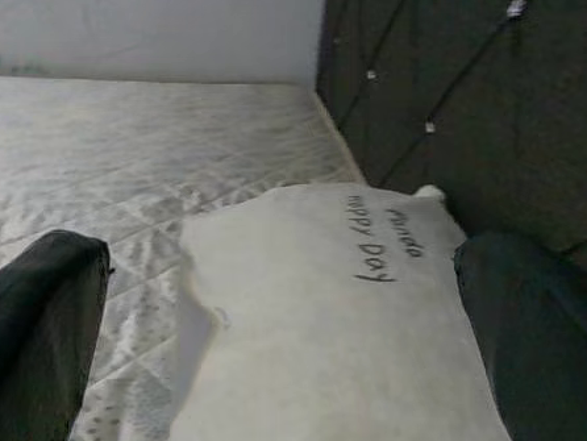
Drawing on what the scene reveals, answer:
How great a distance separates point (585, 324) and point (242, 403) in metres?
0.325

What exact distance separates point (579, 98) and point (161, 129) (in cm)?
77.8

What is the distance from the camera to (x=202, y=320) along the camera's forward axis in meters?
0.461

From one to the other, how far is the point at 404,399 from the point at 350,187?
297 mm

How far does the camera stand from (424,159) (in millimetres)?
704

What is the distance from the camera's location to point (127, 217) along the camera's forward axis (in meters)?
0.769

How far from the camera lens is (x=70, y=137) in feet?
3.202

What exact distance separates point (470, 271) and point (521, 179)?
446 millimetres

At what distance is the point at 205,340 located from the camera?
436 millimetres

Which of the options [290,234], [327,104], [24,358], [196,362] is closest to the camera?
[24,358]

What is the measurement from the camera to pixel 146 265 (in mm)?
684

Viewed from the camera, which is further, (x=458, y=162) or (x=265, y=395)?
(x=458, y=162)

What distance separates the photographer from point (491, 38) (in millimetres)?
559

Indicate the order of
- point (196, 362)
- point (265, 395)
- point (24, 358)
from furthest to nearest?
point (196, 362)
point (265, 395)
point (24, 358)

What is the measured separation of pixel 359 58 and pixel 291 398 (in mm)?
741

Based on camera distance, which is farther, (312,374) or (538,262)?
(312,374)

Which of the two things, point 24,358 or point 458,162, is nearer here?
point 24,358

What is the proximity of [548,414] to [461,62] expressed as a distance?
1.950 feet

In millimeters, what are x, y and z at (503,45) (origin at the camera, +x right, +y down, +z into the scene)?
(204, -171, 539)

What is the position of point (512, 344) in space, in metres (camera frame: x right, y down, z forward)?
(0.035, 0.020, 0.089)

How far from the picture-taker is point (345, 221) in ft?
1.695

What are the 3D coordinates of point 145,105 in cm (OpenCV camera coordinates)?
(-32.1, -24.8, 113.2)

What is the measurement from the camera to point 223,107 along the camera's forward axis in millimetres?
1158
